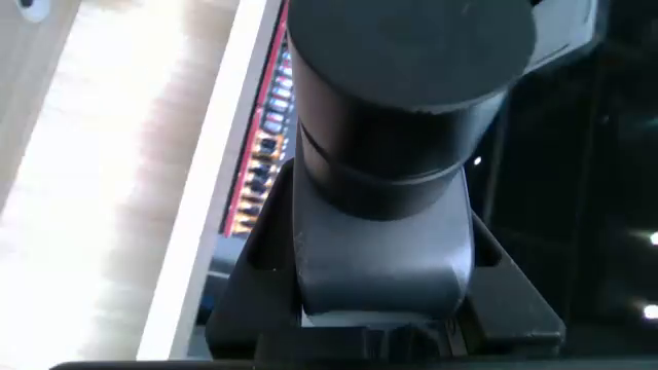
<question>Looking at this photo, what's the depth of point x=125, y=200?</question>
<answer>I'd say 421 millimeters.</answer>
<question>Which is the more faraway one, point x=214, y=116 or point x=124, y=50?</question>
<answer>Point x=124, y=50, it's more distant.</answer>
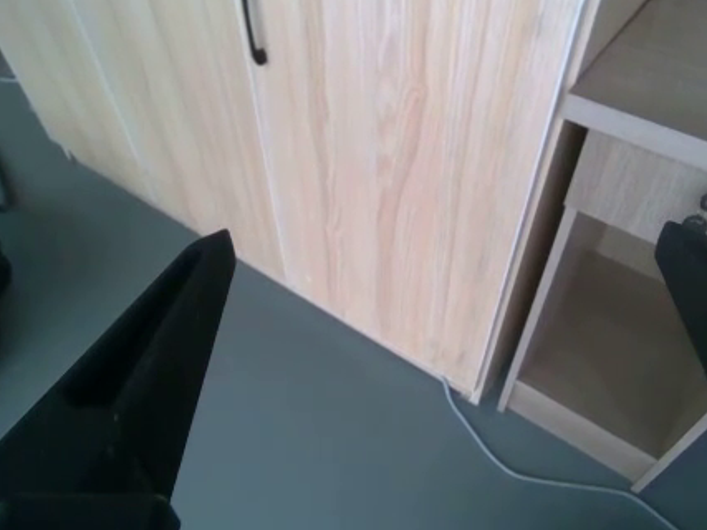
<question>Looking at this photo, what's the depth of point x=466, y=138?</question>
<answer>I'd say 607 millimeters.</answer>
<question>Which is the more faraway one, point x=586, y=184 or point x=543, y=449?</question>
<answer>Point x=543, y=449, it's more distant.</answer>
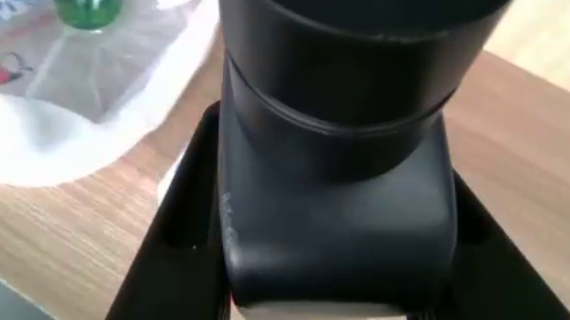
<question>Looking at this photo, what's the depth of point x=183, y=18?</question>
<answer>I'd say 455 millimeters.</answer>
<question>Which is the more faraway one, point x=539, y=235 or point x=65, y=185?</question>
<answer>Point x=539, y=235, it's more distant.</answer>
